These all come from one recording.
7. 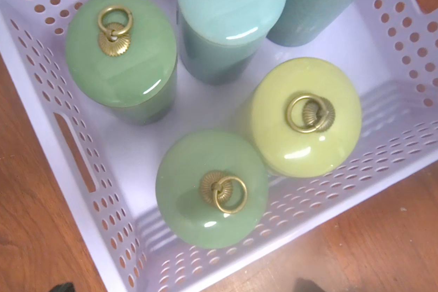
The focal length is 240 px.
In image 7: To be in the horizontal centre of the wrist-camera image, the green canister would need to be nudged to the right.
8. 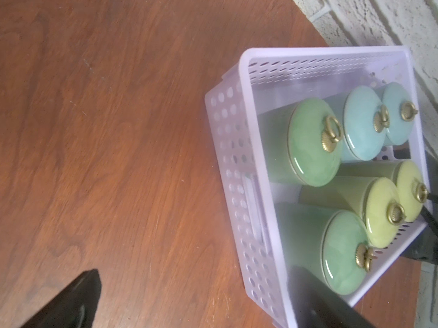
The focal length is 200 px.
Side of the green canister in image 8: right.
